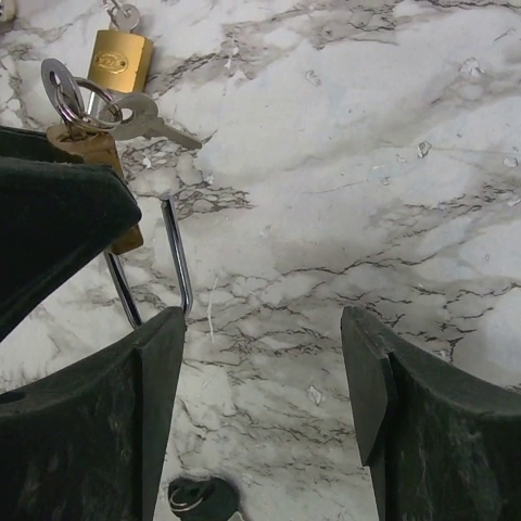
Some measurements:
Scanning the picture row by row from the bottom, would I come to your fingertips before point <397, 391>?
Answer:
no
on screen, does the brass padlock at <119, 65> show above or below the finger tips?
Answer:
above
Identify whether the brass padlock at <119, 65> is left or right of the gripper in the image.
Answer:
left
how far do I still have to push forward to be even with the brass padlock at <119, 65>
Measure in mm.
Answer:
210
